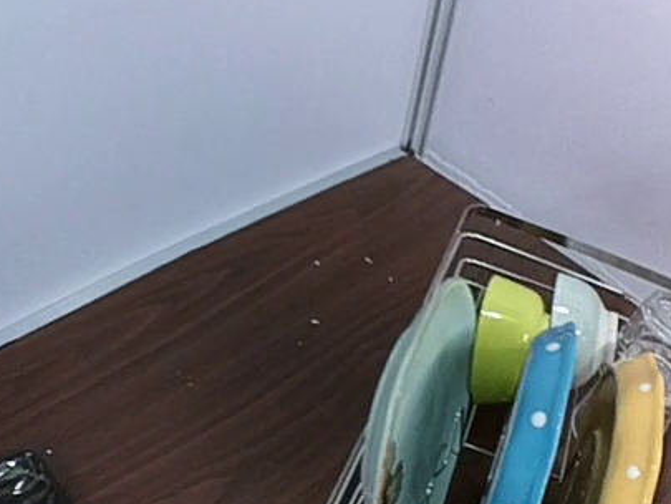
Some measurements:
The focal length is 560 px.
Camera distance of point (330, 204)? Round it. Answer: 70 cm
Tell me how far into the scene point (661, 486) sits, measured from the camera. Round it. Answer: 43 cm
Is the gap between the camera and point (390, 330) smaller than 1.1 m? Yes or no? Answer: yes
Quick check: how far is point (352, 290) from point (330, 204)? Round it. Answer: 15 cm
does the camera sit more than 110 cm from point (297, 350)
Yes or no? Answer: no
